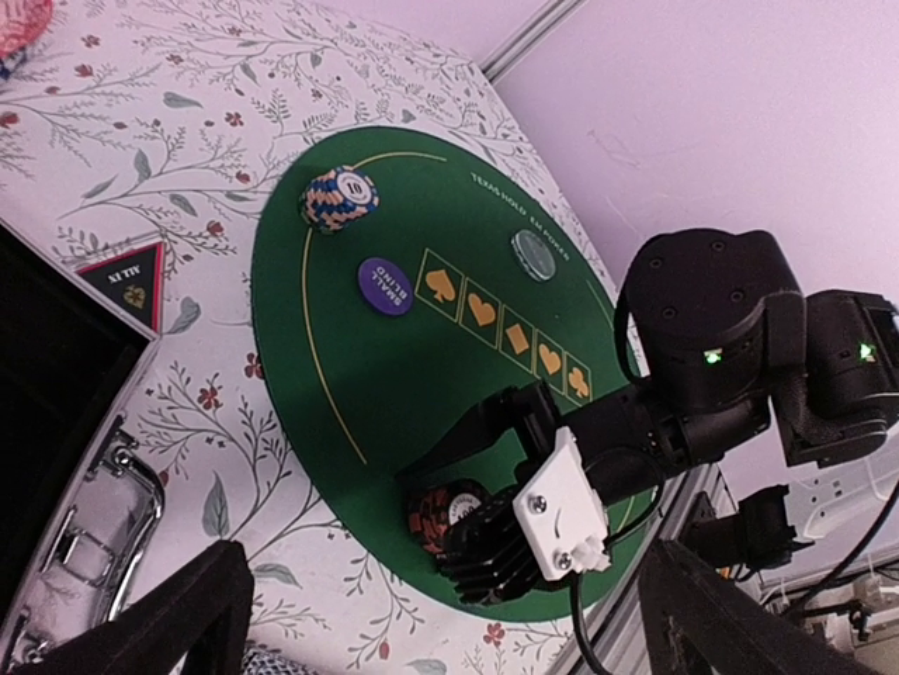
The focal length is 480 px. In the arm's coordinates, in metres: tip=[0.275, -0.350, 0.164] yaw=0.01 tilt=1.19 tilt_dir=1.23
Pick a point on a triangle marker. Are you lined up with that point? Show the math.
Triangle marker: at (128, 272)
Where the gripper would land if lowered straight down: (231, 584)
Offset right in the image ≈ -0.095 m
Offset up in the image ≈ 0.140 m
Image right, in the arm's axes = (cos(yaw), sin(yaw)) = (cos(0.01), sin(0.01)) = (1.000, 0.010)
Image up, in the arm's axes = (-sin(yaw), cos(yaw)) = (-0.010, 1.000)
Move = offset right · image right + offset up · image up = -0.095 · (1.000, 0.010) + 0.140 · (-0.010, 1.000) = (-0.096, 0.139) m
Target = tip + move = (0.275, -0.350) + (-0.096, 0.139) = (0.179, -0.211) m
Distance to move = √((-0.096)² + 0.139²) = 0.169 m
Lined up (within 0.02 m)? 0.169 ≥ 0.02, so no
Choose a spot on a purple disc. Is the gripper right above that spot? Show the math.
Purple disc: at (385, 283)
Where the gripper would land if lowered straight down: (231, 584)
Offset right in the image ≈ 0.067 m
Offset up in the image ≈ 0.214 m
Image right, in the arm's axes = (cos(yaw), sin(yaw)) = (cos(0.01), sin(0.01)) = (1.000, 0.010)
Image up, in the arm's axes = (-sin(yaw), cos(yaw)) = (-0.010, 1.000)
Move = offset right · image right + offset up · image up = 0.067 · (1.000, 0.010) + 0.214 · (-0.010, 1.000) = (0.065, 0.215) m
Target = tip + move = (0.275, -0.350) + (0.065, 0.215) = (0.340, -0.135) m
Distance to move = √(0.065² + 0.215²) = 0.225 m
Lined up (within 0.02 m)? 0.225 ≥ 0.02, so no
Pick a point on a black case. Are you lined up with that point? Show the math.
Black case: at (58, 394)
Where the gripper would land if lowered straight down: (231, 584)
Offset right in the image ≈ -0.101 m
Offset up in the image ≈ 0.058 m
Image right, in the arm's axes = (cos(yaw), sin(yaw)) = (cos(0.01), sin(0.01)) = (1.000, 0.010)
Image up, in the arm's axes = (-sin(yaw), cos(yaw)) = (-0.010, 1.000)
Move = offset right · image right + offset up · image up = -0.101 · (1.000, 0.010) + 0.058 · (-0.010, 1.000) = (-0.102, 0.057) m
Target = tip + move = (0.275, -0.350) + (-0.102, 0.057) = (0.173, -0.293) m
Distance to move = √((-0.102)² + 0.057²) = 0.117 m
Lined up (within 0.02 m)? 0.117 ≥ 0.02, so no
